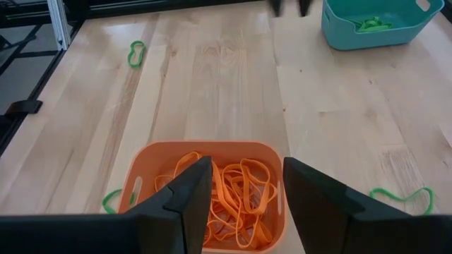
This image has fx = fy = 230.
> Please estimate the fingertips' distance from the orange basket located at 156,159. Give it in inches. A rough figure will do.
7 inches
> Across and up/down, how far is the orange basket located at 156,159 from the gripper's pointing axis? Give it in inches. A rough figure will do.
left by 4 inches, down by 3 inches
